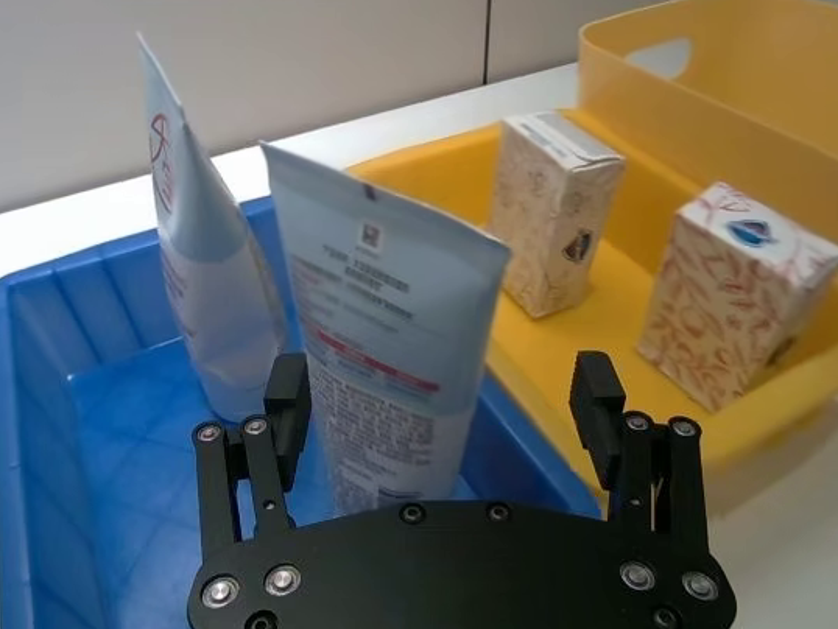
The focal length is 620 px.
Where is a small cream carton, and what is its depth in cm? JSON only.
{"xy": [743, 274], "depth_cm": 25.4}
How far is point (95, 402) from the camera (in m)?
0.32
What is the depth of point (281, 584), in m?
0.10
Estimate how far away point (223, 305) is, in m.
0.23
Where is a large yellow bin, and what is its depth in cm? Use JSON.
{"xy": [788, 103], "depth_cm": 44.6}
